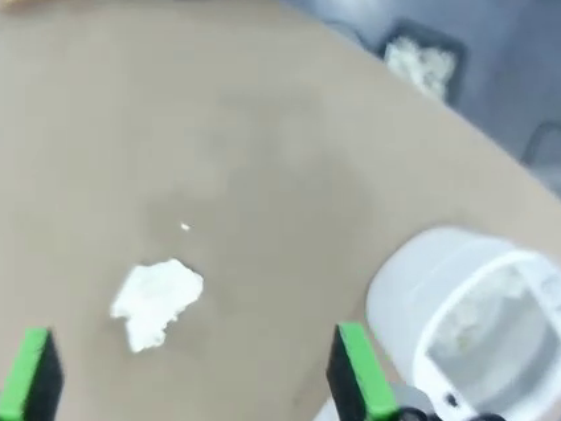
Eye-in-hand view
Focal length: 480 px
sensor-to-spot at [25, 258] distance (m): 0.400
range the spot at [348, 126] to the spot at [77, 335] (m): 0.311
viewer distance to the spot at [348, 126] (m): 0.413
